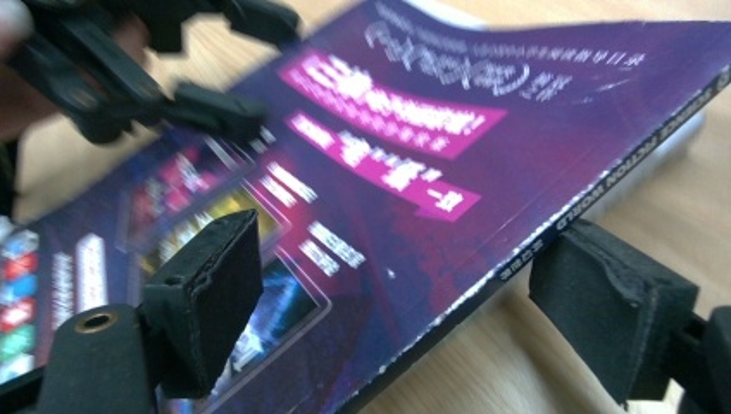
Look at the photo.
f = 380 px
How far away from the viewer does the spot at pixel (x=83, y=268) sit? 0.168 m
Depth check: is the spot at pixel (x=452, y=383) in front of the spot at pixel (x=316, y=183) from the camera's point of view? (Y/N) Y
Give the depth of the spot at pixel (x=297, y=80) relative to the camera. 0.197 m
